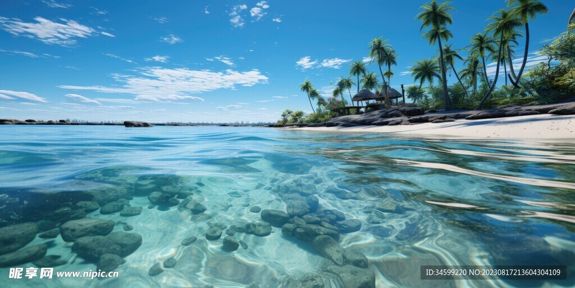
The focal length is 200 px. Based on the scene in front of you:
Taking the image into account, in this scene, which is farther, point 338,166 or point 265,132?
point 265,132

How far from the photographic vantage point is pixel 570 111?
11.4 metres

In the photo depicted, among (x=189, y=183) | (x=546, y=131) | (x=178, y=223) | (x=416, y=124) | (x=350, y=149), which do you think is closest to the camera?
(x=178, y=223)

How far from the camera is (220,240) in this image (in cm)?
172

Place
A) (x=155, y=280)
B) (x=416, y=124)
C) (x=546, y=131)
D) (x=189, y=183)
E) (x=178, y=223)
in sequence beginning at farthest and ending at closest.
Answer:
(x=416, y=124) > (x=546, y=131) > (x=189, y=183) > (x=178, y=223) > (x=155, y=280)

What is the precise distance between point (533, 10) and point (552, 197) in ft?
105

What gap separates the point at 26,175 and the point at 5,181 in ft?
1.42

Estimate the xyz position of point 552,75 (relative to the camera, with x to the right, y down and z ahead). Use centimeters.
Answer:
(2443, -633, 1853)

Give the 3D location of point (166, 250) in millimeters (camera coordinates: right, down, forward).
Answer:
(-951, 836, 1582)

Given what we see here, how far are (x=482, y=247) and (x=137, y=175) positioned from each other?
13.1ft

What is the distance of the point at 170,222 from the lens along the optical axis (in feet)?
6.42

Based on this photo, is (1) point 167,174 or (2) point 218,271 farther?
(1) point 167,174

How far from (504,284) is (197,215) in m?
2.38

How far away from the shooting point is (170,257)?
59.5 inches

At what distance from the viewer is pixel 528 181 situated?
2.51 metres

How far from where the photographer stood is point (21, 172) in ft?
10.4

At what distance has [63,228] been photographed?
1.70 meters

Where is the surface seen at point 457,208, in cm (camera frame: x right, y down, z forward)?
(164, 63, 194)

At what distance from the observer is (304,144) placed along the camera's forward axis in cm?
765

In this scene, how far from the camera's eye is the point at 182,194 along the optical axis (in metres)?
2.51

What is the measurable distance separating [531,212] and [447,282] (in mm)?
1265

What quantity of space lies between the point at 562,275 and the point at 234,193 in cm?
271
